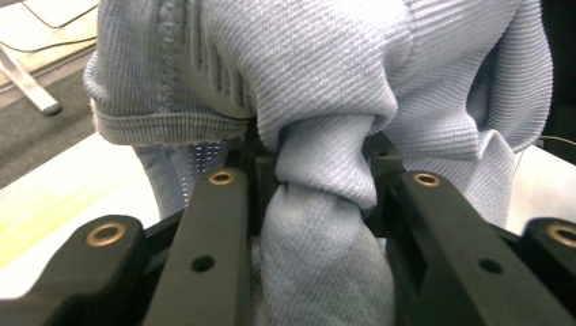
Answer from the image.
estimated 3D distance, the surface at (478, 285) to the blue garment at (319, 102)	48mm
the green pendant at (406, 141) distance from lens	Green pendant not visible
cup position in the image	Not in this picture
